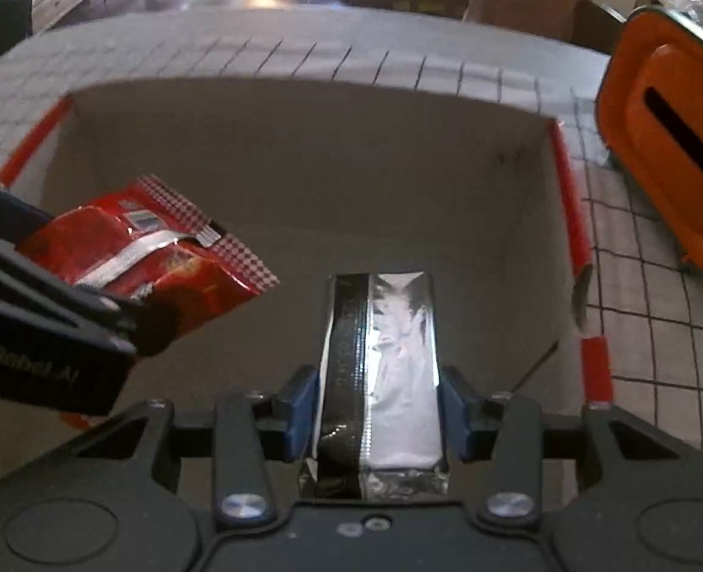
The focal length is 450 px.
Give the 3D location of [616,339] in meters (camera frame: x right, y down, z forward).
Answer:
(0.162, 0.034, 0.243)

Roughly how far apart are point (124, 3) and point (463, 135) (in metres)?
3.315

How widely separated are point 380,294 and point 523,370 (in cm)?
8.8

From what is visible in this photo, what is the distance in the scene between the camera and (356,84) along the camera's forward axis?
200mm

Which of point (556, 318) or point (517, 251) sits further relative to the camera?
point (517, 251)

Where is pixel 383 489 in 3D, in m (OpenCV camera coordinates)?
(0.008, 0.053, 0.109)

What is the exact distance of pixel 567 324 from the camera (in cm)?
14.8

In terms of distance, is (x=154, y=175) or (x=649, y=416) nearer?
(x=649, y=416)

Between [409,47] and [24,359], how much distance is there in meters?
0.455

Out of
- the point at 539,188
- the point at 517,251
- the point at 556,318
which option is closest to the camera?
the point at 556,318

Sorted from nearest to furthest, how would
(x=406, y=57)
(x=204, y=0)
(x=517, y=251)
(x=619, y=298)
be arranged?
(x=517, y=251) → (x=619, y=298) → (x=406, y=57) → (x=204, y=0)

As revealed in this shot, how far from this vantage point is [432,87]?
380 mm

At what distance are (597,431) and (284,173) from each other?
0.218 metres

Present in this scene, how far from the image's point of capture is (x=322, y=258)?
272 millimetres

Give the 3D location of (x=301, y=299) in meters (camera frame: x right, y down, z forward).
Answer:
(-0.029, 0.007, 0.258)

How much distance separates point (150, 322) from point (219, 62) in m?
0.361

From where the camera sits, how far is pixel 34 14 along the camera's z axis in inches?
70.40

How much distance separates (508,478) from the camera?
63 mm

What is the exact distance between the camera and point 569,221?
15.9 cm

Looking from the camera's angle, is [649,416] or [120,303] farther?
[649,416]

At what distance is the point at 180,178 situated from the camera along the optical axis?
26.4 cm

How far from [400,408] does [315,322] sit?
131mm

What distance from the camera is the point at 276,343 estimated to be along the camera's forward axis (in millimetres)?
244
